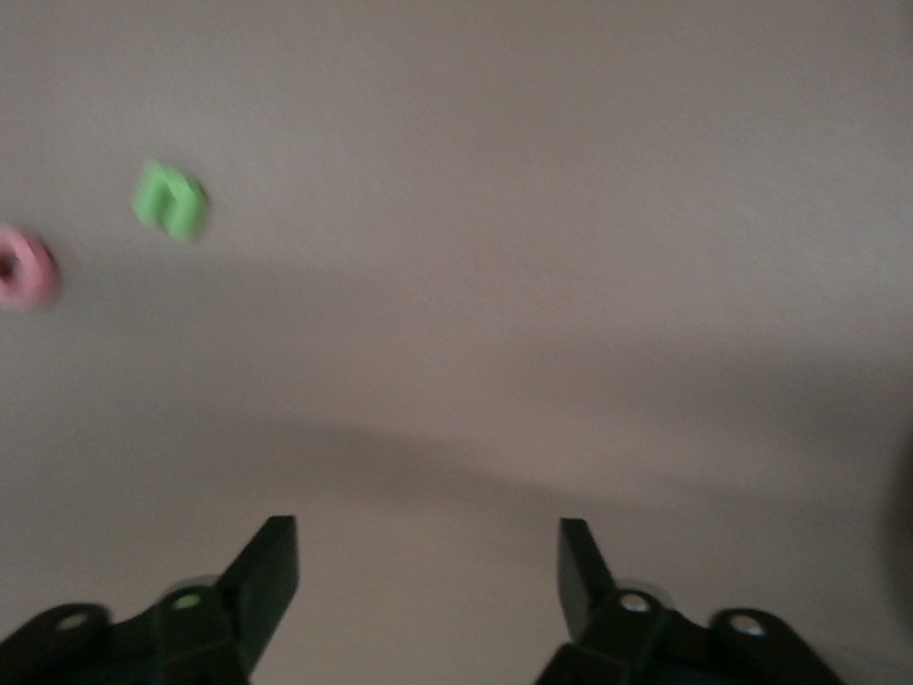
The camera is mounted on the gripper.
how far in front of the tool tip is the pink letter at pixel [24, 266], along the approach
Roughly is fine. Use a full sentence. Looking down the gripper's axis, the fingertips are behind the pink letter at pixel [24, 266] by 0.09 m.
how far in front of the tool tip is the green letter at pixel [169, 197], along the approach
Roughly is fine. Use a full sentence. Looking down the gripper's axis, the fingertips are behind the green letter at pixel [169, 197] by 0.08 m.
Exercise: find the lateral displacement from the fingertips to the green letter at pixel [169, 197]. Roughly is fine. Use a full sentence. Measured sideways from the fingers, the position of the green letter at pixel [169, 197] is 0.12 m to the left.
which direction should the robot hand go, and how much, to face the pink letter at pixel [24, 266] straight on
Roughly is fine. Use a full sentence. The in-plane displacement between the gripper axis and the pink letter at pixel [24, 266] amounts to 0.18 m to the left and 0.09 m up.
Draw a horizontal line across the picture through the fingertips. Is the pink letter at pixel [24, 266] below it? No.
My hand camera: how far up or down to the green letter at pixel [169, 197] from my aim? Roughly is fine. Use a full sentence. The up/down offset of the green letter at pixel [169, 197] from the tool axis, in the gripper frame, is 0.12 m up.
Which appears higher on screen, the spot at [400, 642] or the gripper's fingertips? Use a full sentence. The gripper's fingertips are higher in the camera image.
